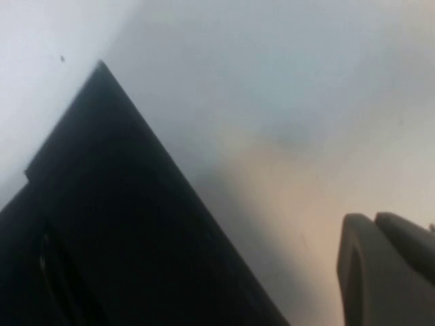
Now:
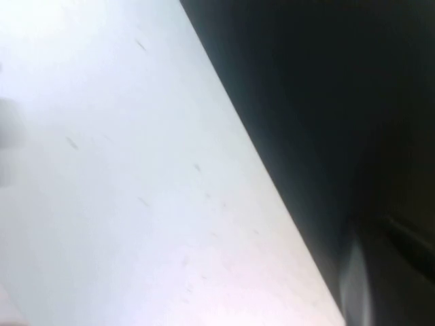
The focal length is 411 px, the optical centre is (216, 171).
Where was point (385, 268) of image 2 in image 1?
on the gripper
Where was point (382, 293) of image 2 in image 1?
on the gripper
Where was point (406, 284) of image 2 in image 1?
on the gripper
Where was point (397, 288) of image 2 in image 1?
on the gripper
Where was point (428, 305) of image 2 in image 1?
on the gripper
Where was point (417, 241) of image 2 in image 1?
on the gripper
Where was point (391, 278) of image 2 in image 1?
on the gripper
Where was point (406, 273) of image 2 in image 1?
on the gripper
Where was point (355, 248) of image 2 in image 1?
on the gripper
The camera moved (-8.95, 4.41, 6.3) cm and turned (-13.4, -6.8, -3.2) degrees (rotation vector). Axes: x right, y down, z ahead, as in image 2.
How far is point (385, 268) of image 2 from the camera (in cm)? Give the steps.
Match in image 1: it moves with the camera, so can't triangulate
Depth ~ 8.5 cm
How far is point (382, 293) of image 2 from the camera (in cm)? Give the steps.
Match in image 1: it moves with the camera, so can't triangulate
Depth ~ 7.6 cm
